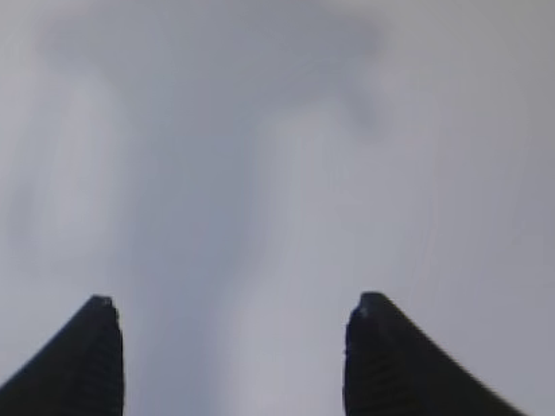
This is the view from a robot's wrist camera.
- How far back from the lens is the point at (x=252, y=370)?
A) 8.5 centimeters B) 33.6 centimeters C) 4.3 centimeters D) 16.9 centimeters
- B
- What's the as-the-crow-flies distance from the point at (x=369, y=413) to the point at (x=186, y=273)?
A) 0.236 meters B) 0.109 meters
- A
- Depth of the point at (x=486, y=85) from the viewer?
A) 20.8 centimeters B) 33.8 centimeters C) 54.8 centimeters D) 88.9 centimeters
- B
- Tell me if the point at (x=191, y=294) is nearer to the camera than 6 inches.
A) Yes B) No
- B
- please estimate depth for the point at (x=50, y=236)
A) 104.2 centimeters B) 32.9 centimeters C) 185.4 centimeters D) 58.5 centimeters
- B
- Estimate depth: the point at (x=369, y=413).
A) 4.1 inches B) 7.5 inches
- A
